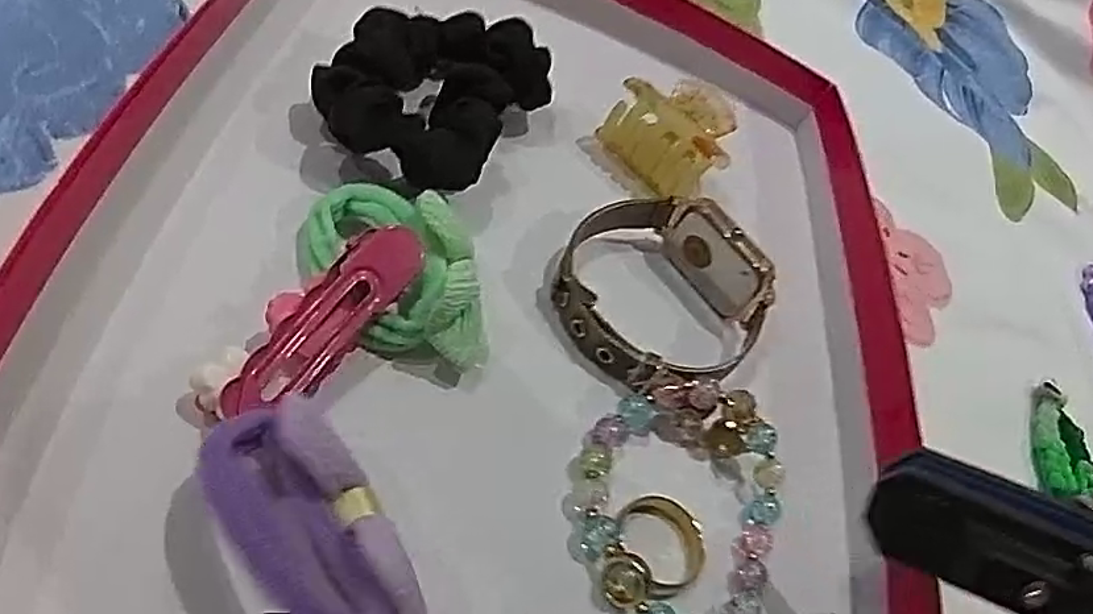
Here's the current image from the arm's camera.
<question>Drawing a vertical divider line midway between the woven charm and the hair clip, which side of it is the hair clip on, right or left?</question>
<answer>left</answer>
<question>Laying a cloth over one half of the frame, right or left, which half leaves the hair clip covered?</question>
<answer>left</answer>
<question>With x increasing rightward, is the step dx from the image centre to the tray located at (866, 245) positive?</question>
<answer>yes</answer>
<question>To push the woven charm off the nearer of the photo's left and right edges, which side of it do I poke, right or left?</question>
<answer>left</answer>
